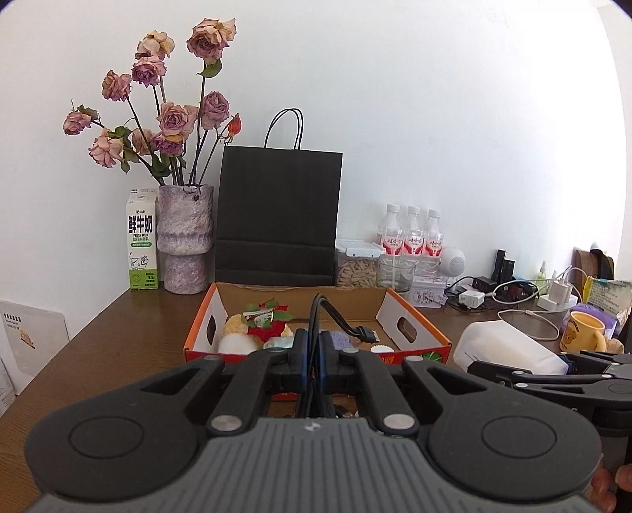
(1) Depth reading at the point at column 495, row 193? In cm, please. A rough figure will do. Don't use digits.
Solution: Seventy-seven centimetres.
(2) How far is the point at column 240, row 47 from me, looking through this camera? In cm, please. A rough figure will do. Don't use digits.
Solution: Fifty-nine centimetres.
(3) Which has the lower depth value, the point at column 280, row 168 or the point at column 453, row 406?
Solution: The point at column 453, row 406.
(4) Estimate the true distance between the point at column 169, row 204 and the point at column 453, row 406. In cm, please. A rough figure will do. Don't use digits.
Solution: Sixty-two centimetres.
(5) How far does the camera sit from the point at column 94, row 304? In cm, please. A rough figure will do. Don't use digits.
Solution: Seventy centimetres.
